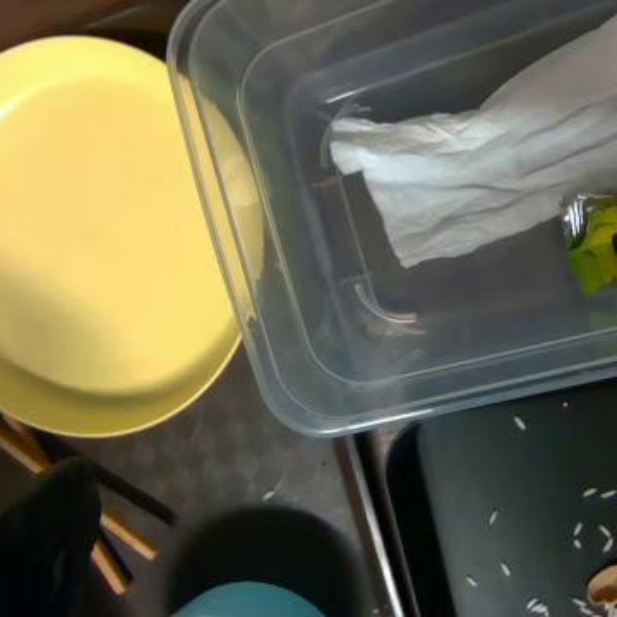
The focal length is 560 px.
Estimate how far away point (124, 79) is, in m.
0.258
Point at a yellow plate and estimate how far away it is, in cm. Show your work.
Position in the image: (67, 283)
Edge pixels: (3, 54), (109, 433)
Apparent size = sqrt((109 - 3)**2 + (433 - 54)**2) = 394 px
Actual size ~ 18.4 cm
Distance = focal length * actual size / apparent size = 560 * 18.4 / 394 = 26.2 cm
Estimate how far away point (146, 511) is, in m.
0.288
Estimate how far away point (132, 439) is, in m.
0.285
